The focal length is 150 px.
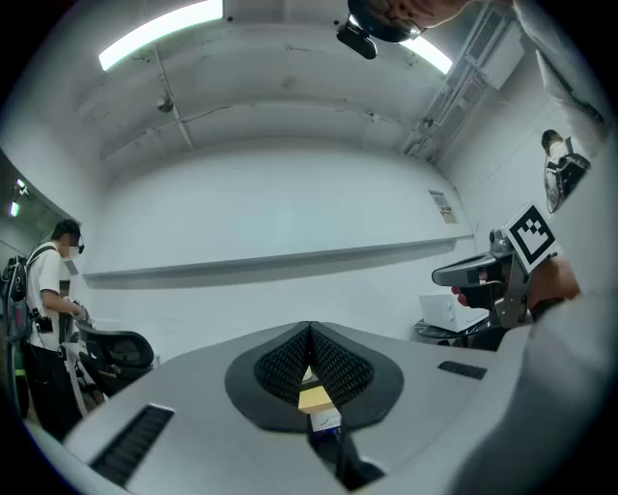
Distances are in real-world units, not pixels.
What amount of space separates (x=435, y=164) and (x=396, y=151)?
1.052m

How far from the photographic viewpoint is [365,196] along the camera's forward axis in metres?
1.428

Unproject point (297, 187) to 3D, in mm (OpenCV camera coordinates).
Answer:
(-115, -597, 1346)

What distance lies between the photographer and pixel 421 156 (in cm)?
209.0

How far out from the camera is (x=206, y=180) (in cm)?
125.3

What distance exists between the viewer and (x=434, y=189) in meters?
1.789

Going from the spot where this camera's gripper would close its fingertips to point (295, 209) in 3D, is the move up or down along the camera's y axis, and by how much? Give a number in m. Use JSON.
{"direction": "up", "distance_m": 0.397}

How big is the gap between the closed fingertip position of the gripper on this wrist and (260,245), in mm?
1038

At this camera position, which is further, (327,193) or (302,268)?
(327,193)

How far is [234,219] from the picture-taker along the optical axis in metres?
1.125

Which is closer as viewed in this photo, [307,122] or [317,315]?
[317,315]

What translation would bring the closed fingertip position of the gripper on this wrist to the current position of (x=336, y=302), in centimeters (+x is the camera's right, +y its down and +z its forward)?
(21.1, 38.6, 103.3)

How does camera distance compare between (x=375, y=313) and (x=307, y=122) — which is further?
(x=307, y=122)

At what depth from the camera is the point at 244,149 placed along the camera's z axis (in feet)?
4.930

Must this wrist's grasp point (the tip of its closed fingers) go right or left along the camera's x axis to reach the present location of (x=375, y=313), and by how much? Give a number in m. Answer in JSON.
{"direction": "right", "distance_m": 0.559}

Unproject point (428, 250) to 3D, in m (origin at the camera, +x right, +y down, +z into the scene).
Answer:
(1.438, 0.028, 1.485)

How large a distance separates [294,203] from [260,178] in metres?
0.475

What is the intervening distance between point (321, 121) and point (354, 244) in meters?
1.700

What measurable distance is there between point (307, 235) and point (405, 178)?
172.3 centimetres

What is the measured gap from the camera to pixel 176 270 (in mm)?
989

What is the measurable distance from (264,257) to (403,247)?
4.661 feet

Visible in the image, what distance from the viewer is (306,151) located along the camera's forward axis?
160.8 centimetres

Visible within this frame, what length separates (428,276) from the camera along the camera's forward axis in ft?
4.443

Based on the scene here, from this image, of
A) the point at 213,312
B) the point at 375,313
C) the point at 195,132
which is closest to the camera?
the point at 213,312

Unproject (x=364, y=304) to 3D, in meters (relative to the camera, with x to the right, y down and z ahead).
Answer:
(0.470, 0.477, 1.163)

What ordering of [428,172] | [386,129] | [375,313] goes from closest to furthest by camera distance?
[375,313], [386,129], [428,172]

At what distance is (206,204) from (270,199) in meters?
0.613
